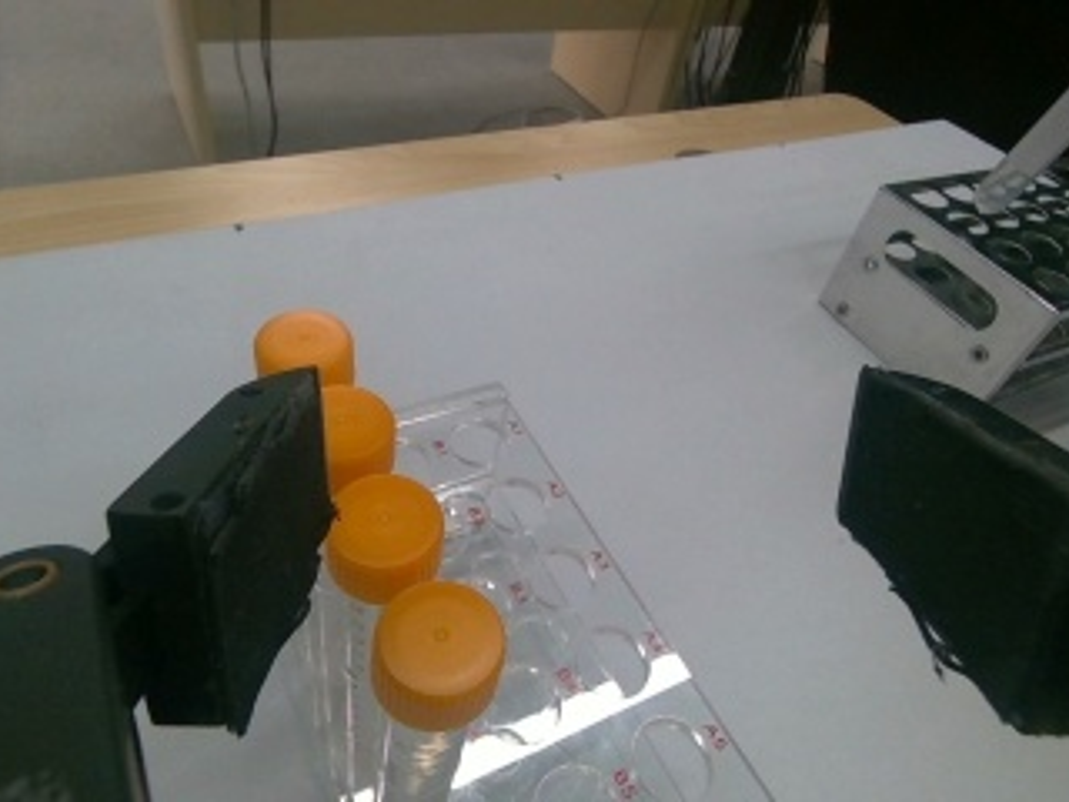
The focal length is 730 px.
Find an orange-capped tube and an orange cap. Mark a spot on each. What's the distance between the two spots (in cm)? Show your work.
Orange-capped tube: pixel (362, 426), depth: about 13.9 cm
Orange cap: pixel (439, 636), depth: about 11.1 cm
Offset in the image plane: about 3.6 cm
Depth offset = 13.9 - 11.1 = 2.8 cm
Straight-line distance = sqrt(offset in the image plane^2 + depth offset^2) = sqrt(3.6^2 + 2.8^2) = 4.6 cm
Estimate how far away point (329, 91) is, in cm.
203.7
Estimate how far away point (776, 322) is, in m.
0.388
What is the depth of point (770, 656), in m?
0.250
